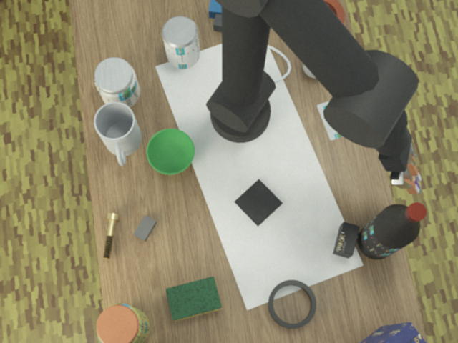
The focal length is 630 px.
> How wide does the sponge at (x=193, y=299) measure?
0.2ft
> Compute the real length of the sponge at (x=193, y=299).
0.3ft
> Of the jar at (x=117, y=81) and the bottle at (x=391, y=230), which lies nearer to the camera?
The bottle
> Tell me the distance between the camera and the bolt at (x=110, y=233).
4.2ft
